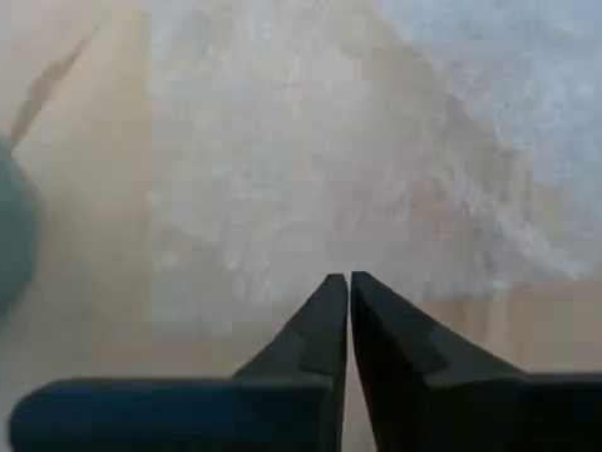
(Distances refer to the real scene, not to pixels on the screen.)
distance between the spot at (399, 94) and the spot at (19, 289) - 15 cm
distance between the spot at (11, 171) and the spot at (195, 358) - 8 cm
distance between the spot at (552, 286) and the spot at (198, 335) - 13 cm
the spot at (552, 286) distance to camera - 15 cm
